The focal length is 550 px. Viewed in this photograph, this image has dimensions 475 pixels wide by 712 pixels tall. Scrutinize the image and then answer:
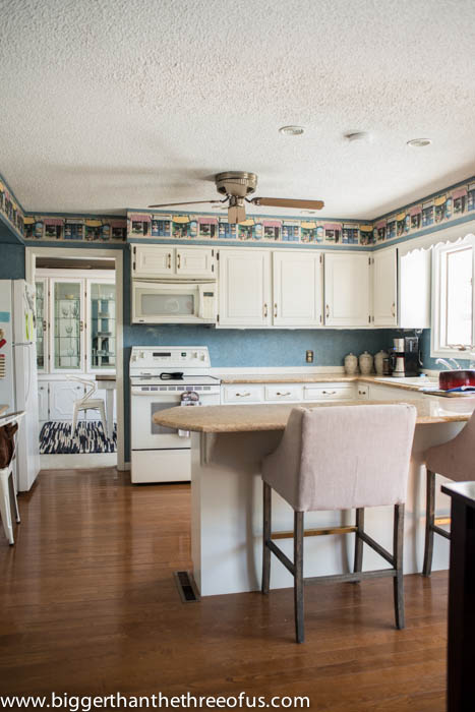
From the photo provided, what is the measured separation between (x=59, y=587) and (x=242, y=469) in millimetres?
1088

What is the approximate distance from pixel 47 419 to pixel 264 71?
20.8 ft

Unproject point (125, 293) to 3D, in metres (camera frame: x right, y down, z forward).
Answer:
(-1.07, -0.60, 5.23)

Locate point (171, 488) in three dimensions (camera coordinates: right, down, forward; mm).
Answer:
(-554, 1113, 4598)

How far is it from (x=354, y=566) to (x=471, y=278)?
265 cm

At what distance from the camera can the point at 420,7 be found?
1.97m

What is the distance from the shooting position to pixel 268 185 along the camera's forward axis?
428 centimetres

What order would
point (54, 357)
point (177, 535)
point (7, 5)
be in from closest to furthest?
1. point (7, 5)
2. point (177, 535)
3. point (54, 357)

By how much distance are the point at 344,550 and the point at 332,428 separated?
0.96 metres

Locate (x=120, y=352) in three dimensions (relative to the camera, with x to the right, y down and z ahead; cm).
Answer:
(-111, -3, 520)

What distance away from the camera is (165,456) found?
15.5ft

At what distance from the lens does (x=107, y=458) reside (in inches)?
225

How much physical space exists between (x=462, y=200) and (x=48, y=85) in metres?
2.94

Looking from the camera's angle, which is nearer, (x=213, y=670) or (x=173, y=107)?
(x=213, y=670)

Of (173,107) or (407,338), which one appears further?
(407,338)

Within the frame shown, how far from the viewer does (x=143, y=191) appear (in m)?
4.36

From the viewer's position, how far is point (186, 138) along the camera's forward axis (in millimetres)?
3229

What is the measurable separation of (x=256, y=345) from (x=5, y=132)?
9.95ft

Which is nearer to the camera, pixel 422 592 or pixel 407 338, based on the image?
pixel 422 592

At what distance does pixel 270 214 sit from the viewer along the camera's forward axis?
5137 mm

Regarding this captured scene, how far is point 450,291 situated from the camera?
15.3ft

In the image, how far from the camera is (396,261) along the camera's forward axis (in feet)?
16.1

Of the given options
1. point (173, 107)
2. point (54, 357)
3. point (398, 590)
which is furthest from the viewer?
point (54, 357)
